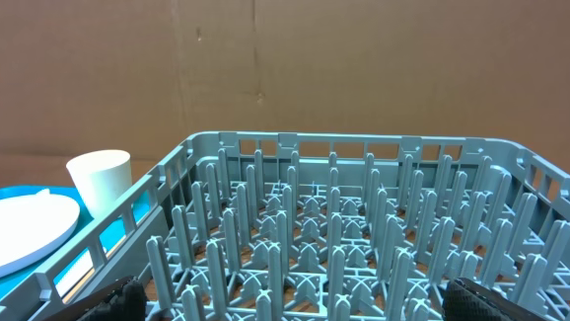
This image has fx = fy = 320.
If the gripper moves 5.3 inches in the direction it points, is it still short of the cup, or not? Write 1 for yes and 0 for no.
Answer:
1
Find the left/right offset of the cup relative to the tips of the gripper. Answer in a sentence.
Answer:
That's 10.1 inches to the left.
